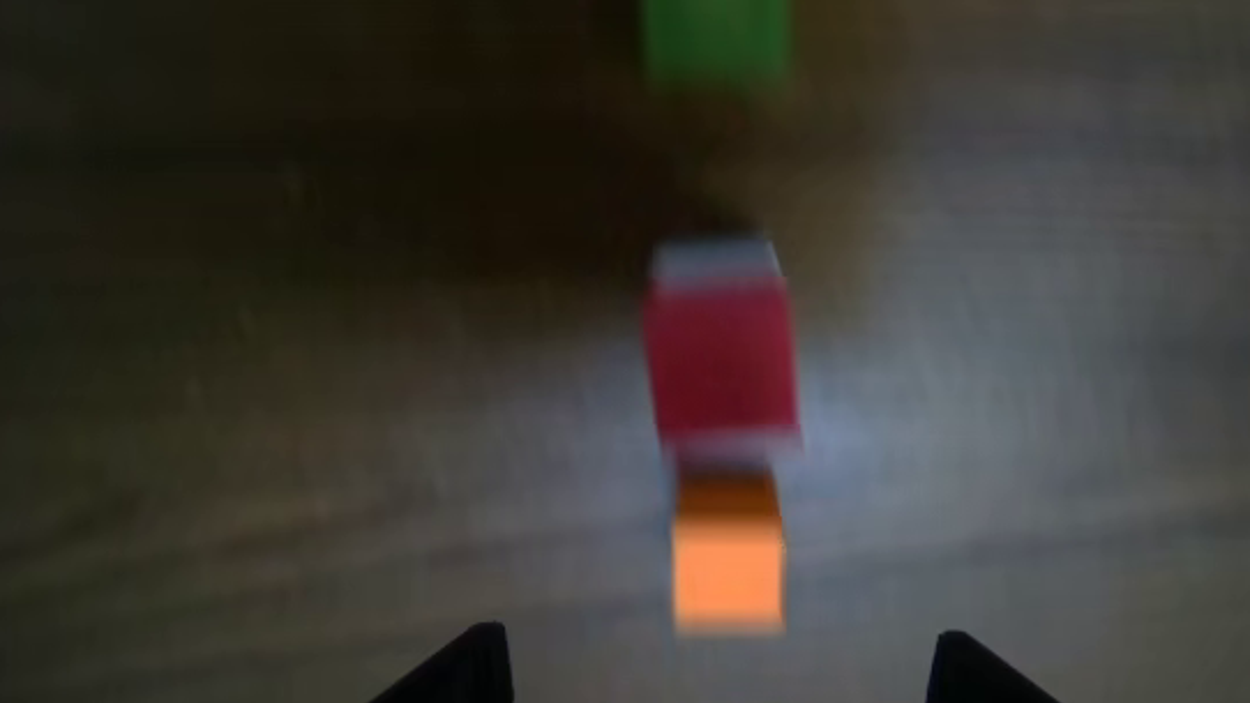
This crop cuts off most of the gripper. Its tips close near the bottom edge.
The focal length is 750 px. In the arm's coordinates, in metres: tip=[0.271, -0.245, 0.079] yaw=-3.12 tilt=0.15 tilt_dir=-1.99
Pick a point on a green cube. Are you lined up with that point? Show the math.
Green cube: at (713, 19)
Where the gripper would land: (711, 427)
Gap right in the image ≈ 0.001 m
Gap up in the image ≈ 0.085 m
Image right, in the arm's axes = (cos(yaw), sin(yaw)) = (cos(-3.12), sin(-3.12)) = (-1.000, -0.022)
Image up, in the arm's axes = (-sin(yaw), cos(yaw)) = (0.022, -1.000)
Move = gap right · image right + gap up · image up = 0.001 · (-1.000, -0.022) + 0.085 · (0.022, -1.000) = (0.001, -0.085) m
Goal = tip + move = (0.271, -0.245) + (0.001, -0.085) = (0.272, -0.330) m
Distance to move = √(0.001² + (-0.085)²) = 0.085 m
Lined up (within 0.02 m)? 0.085 ≥ 0.02, so no
